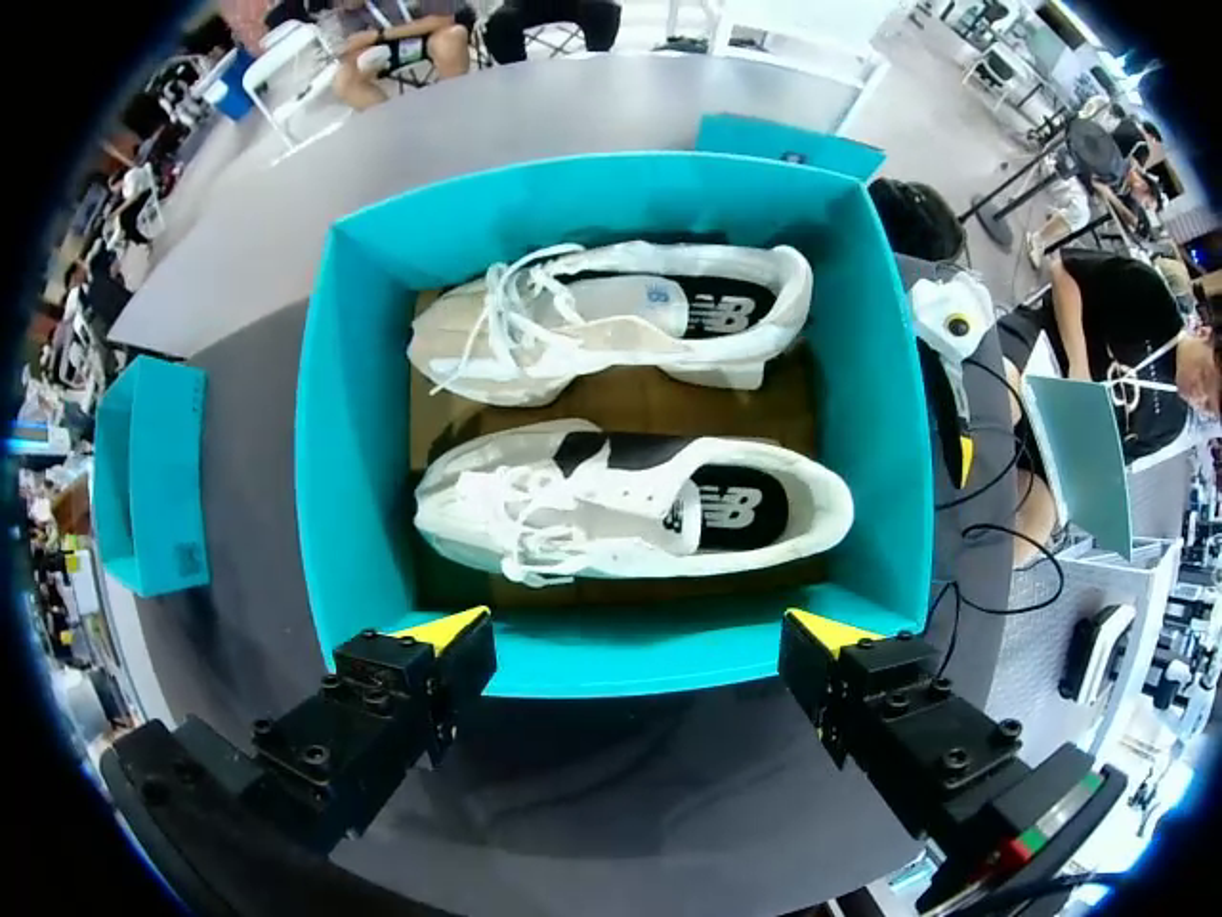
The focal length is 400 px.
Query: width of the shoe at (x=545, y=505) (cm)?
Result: I'd put it at 8.7 centimetres.
